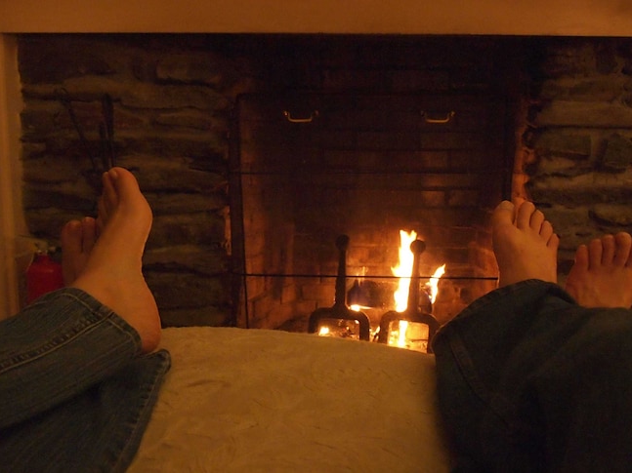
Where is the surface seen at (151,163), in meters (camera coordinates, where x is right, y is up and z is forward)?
(-0.44, 0.19, 1.63)

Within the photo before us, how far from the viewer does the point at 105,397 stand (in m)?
0.68

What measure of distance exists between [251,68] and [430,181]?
63cm

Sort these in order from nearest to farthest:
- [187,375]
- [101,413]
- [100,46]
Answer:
[101,413] < [187,375] < [100,46]

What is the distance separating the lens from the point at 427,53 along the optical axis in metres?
1.77

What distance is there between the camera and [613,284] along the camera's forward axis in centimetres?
111

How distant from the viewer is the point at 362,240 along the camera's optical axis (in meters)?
1.87

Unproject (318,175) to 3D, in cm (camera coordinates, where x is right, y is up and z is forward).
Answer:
(1, 19, 184)

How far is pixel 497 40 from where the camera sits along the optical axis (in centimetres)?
158

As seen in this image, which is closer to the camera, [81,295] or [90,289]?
[81,295]

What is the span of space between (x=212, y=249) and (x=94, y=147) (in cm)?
41

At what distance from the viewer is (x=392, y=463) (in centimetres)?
61

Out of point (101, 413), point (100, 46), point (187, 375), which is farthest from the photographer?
point (100, 46)

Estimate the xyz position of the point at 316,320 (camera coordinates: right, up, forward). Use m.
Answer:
(0.00, -0.24, 1.76)

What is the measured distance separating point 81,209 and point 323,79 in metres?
0.78

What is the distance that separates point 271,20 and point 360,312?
0.83 m

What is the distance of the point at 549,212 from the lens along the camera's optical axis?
1545 millimetres

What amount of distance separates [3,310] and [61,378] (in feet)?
3.80

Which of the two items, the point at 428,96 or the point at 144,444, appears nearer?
the point at 144,444

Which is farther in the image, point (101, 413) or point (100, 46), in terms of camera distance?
point (100, 46)

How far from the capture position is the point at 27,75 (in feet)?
5.33

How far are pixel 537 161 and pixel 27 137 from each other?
53.1 inches

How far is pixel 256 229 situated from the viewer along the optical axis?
73.0 inches
